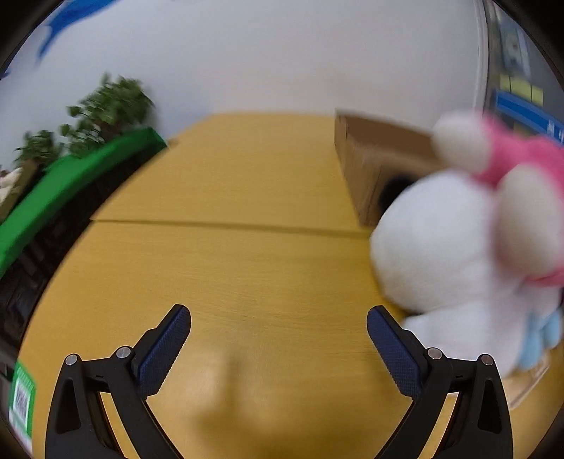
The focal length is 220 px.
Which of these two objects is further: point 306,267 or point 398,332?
point 306,267

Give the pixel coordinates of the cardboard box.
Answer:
(367, 170)

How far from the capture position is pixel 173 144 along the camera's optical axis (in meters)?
0.531

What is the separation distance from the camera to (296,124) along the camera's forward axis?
0.656 metres

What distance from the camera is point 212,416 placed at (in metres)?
0.115

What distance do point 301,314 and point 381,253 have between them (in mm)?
92

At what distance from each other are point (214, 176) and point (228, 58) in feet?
2.242

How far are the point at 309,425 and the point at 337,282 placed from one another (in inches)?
5.50

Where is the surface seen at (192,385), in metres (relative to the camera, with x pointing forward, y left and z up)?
(0.132, 0.067, -0.114)

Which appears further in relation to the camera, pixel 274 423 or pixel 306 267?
pixel 306 267

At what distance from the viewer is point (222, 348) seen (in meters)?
0.159

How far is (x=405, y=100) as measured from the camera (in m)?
0.679

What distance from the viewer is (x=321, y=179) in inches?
14.47

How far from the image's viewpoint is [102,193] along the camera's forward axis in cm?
67.3

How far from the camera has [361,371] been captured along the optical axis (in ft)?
0.467

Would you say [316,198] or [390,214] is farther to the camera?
[316,198]

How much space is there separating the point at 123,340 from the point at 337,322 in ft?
0.666

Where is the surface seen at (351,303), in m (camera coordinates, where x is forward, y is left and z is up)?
(0.193, -0.070, -0.060)
